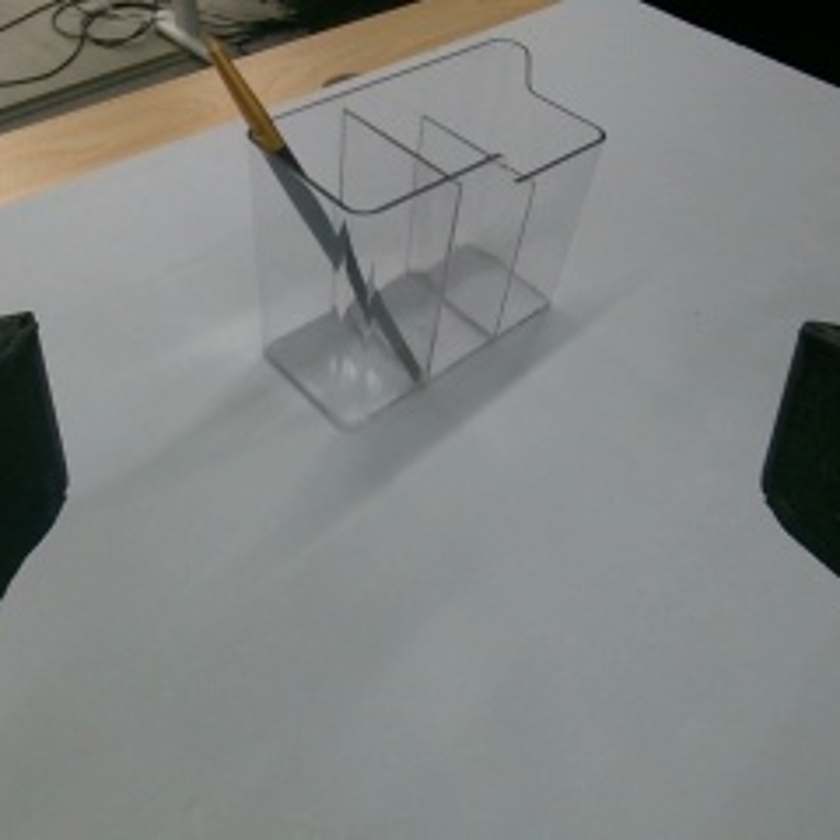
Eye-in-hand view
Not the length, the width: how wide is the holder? ~14.4 centimetres.
